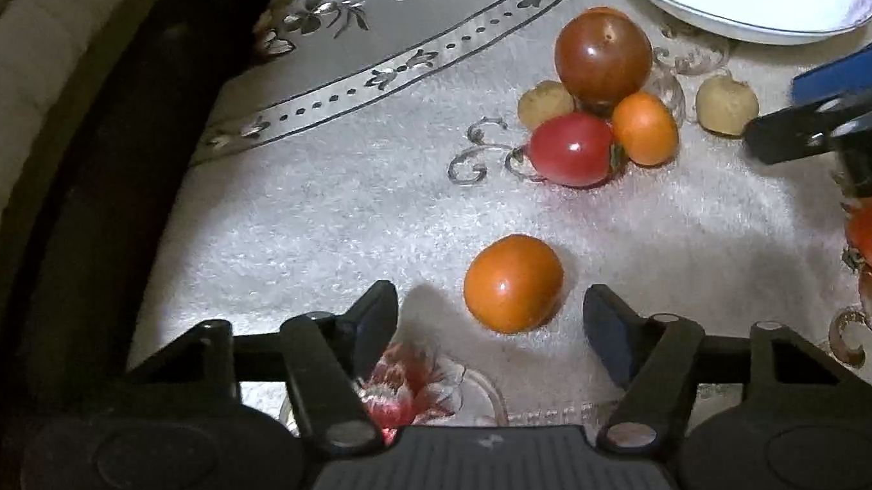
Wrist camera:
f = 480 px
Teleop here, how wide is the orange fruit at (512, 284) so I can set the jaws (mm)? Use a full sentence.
Measured across, the orange fruit at (512, 284) comes to 33 millimetres.
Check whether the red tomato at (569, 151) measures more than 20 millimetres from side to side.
Yes.
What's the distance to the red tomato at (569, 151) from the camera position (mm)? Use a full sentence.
The red tomato at (569, 151) appears at a camera distance of 179 millimetres.
